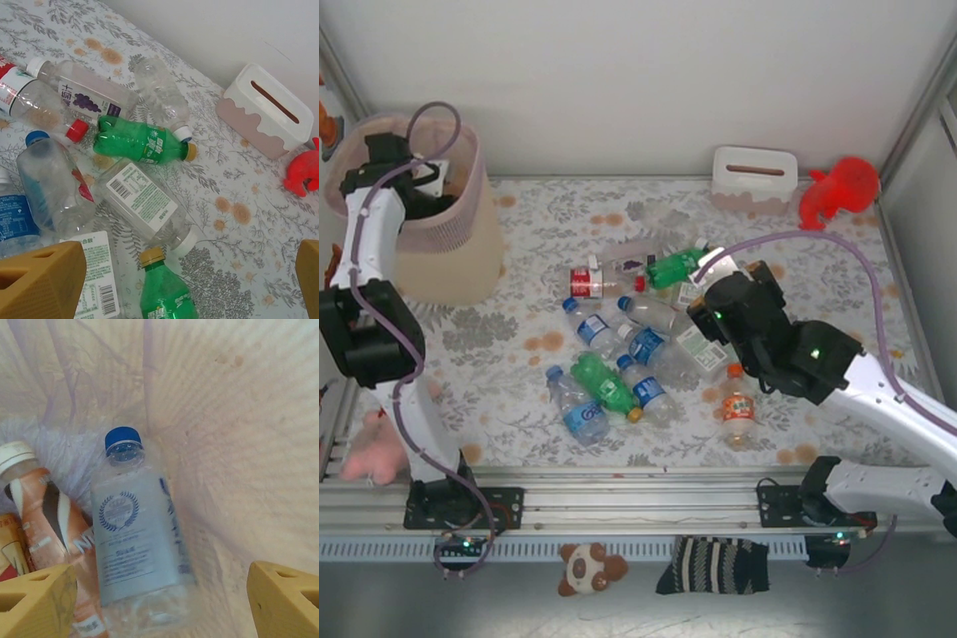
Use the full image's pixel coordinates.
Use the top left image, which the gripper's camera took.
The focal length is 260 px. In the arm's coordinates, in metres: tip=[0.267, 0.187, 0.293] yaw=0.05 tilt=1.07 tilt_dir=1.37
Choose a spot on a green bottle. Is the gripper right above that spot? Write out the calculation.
Green bottle: at (165, 296)
Spot straight below the gripper: (95, 299)
Error right in the image ~ 0.074 m
Error up in the image ~ 0.004 m
Image right, in the arm's axes = (cos(yaw), sin(yaw)) = (cos(0.05), sin(0.05)) = (0.999, 0.050)
Image up, in the arm's axes = (-sin(yaw), cos(yaw)) = (-0.050, 0.999)
Move = error right * image right + error up * image up = 0.074 * (0.999, 0.050) + 0.004 * (-0.050, 0.999) = (0.074, 0.008) m
New position = tip + move = (0.267, 0.187) + (0.074, 0.008) = (0.341, 0.195) m
Distance to move = sqrt(0.074**2 + 0.008**2) = 0.074 m
Lined up (within 0.02 m)? 0.074 >= 0.02, so no
